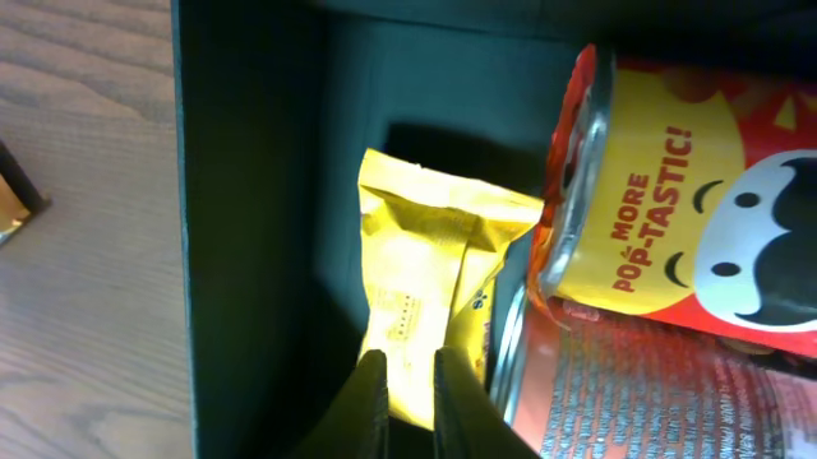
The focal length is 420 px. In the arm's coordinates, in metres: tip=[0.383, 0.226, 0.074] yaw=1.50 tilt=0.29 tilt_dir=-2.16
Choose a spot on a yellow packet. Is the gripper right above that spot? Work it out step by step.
Yellow packet: pixel (428, 276)
Spot straight below the gripper: (441, 292)
Gap right in the picture ≈ -0.005 m
Gap up in the picture ≈ 0.005 m
Picture right, in the arm's axes = (cos(yaw), sin(yaw)) = (cos(1.50), sin(1.50)) = (0.071, 0.997)
Picture up, in the arm's axes = (-sin(yaw), cos(yaw)) = (-0.997, 0.071)
Move = gap right × picture right + gap up × picture up = -0.005 × (0.071, 0.997) + 0.005 × (-0.997, 0.071) = (-0.005, -0.005) m
Target = tip + move = (0.383, 0.226) + (-0.005, -0.005) = (0.378, 0.221) m
Distance to move = √((-0.005)² + (-0.005)²) = 0.007 m
Lined up (within 0.02 m)? 0.007 < 0.02, so yes
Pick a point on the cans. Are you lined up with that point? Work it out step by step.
Cans: pixel (691, 242)
Spot straight below the gripper: (441, 292)
Gap right in the picture ≈ 0.057 m
Gap up in the picture ≈ 0.034 m
Picture right, in the arm's axes = (cos(yaw), sin(yaw)) = (cos(1.50), sin(1.50)) = (0.071, 0.997)
Picture up, in the arm's axes = (-sin(yaw), cos(yaw)) = (-0.997, 0.071)
Move = gap right × picture right + gap up × picture up = 0.057 × (0.071, 0.997) + 0.034 × (-0.997, 0.071) = (-0.030, 0.059) m
Target = tip + move = (0.383, 0.226) + (-0.030, 0.059) = (0.353, 0.285) m
Distance to move = √((-0.030)² + 0.059²) = 0.066 m
Lined up (within 0.02 m)? 0.066 ≥ 0.02, so no
